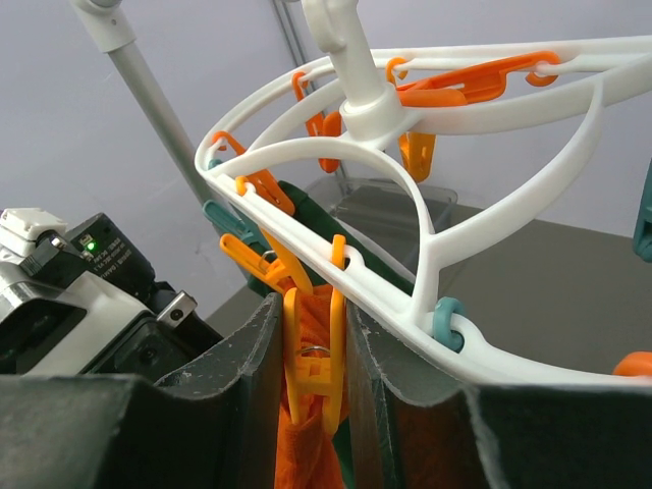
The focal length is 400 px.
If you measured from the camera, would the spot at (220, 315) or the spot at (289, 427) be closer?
The spot at (289, 427)

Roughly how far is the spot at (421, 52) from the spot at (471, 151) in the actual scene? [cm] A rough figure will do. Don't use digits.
Sixty-nine centimetres

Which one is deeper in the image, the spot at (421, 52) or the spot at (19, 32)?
The spot at (19, 32)

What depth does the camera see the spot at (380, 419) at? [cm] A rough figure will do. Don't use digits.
Eight centimetres

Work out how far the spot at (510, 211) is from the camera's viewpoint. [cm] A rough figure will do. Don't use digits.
Eleven centimetres

